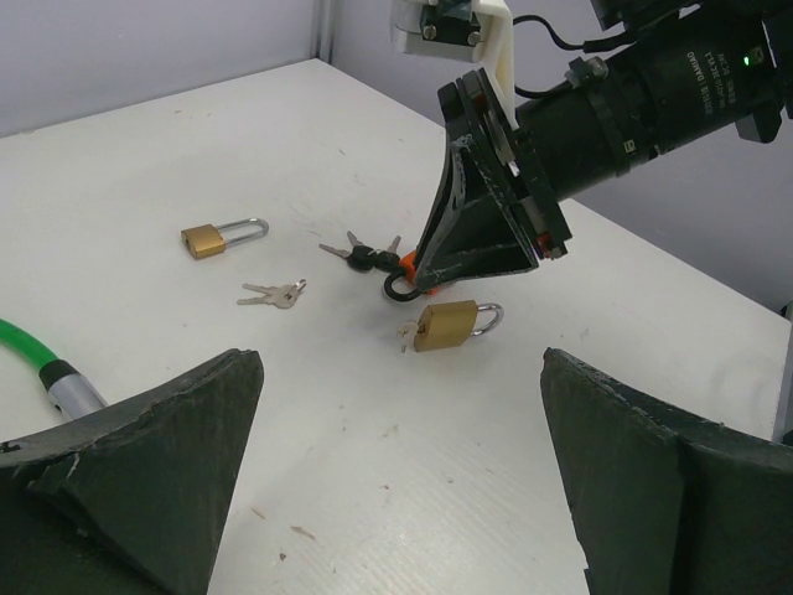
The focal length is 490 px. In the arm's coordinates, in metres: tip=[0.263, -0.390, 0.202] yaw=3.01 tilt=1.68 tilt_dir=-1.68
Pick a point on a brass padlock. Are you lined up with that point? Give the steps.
Brass padlock: at (205, 242)
Going straight down, the gripper lands at: (332, 558)
Offset right in the picture ≈ -0.132 m
Offset up in the picture ≈ 0.229 m
Picture right, in the arm's axes = (cos(yaw), sin(yaw)) = (cos(3.01), sin(3.01)) = (-0.991, 0.131)
Picture up, in the arm's axes = (-sin(yaw), cos(yaw)) = (-0.131, -0.991)
Move = offset right * picture right + offset up * picture up = -0.132 * (-0.991, 0.131) + 0.229 * (-0.131, -0.991) = (0.101, -0.244) m
New position = tip + move = (0.263, -0.390) + (0.101, -0.244) = (0.364, -0.634) m
Length of the move = sqrt(0.101^2 + (-0.244)^2) = 0.264 m
Lined up (within 0.02 m)? 0.264 >= 0.02, so no
